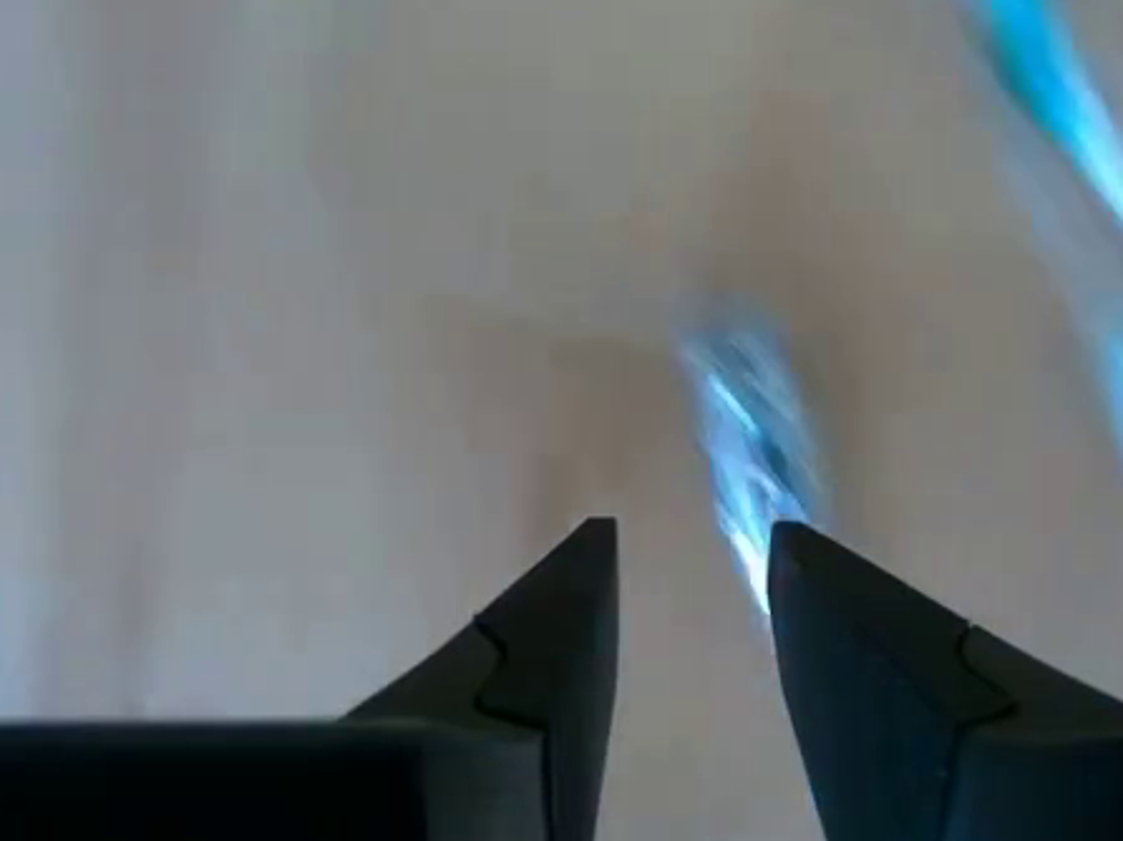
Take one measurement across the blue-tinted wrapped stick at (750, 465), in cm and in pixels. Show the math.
Physical size ≈ 2.0 cm
Endpoints: (713, 473), (814, 452)
Size in the image = √((814 − 713)² + (473 − 452)²) = 103 px
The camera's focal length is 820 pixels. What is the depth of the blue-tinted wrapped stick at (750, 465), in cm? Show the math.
Distance = focal length × physical size ÷ size in the image = 820 × 2.0 ÷ 103 = 15.9 cm
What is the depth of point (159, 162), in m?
0.152
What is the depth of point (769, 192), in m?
0.146
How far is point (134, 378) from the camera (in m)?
0.164
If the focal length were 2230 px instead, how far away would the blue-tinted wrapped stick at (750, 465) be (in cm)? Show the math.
Distance = focal length × physical size ÷ size in the image = 2230 × 2.0 ÷ 103 = 43.3 cm
